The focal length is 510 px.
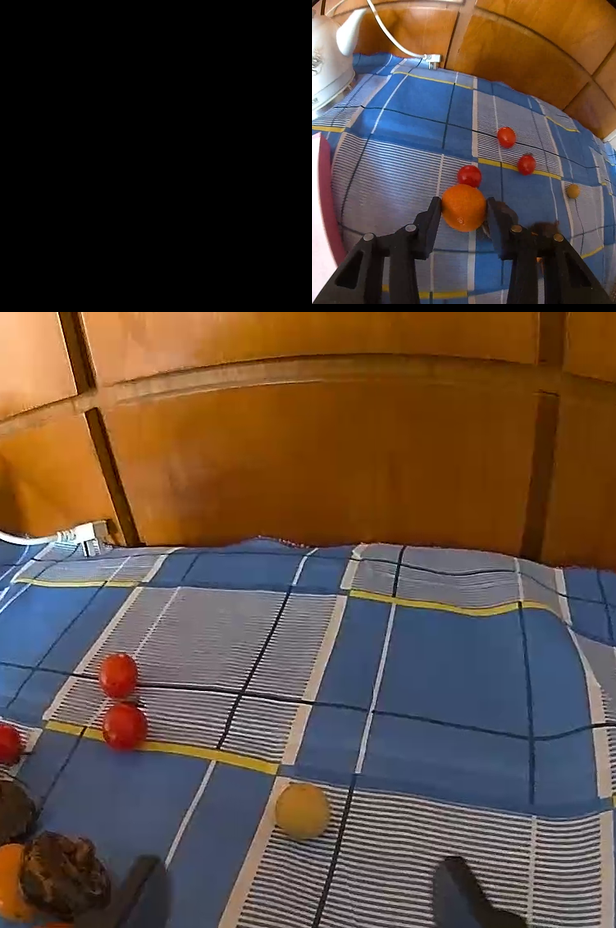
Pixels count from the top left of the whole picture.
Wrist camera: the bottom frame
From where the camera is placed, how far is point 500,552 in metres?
0.427

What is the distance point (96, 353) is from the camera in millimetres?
386

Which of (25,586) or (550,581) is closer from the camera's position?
(550,581)

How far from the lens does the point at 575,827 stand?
20.7 cm

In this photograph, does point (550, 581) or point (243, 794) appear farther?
point (550, 581)

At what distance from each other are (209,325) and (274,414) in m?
0.097

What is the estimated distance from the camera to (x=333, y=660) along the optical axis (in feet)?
1.052

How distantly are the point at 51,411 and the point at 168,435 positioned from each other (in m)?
0.133

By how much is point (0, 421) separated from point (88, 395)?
0.121 m

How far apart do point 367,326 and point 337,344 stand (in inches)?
1.10

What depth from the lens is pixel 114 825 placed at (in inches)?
9.35

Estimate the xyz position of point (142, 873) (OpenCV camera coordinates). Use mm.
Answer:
(-35, 52, 91)

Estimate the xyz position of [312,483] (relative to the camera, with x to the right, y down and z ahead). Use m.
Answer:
(0.004, -0.121, 0.431)

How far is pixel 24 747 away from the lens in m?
0.287

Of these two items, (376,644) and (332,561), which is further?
(332,561)

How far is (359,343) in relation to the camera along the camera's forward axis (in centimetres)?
34.8

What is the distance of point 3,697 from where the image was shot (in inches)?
12.84
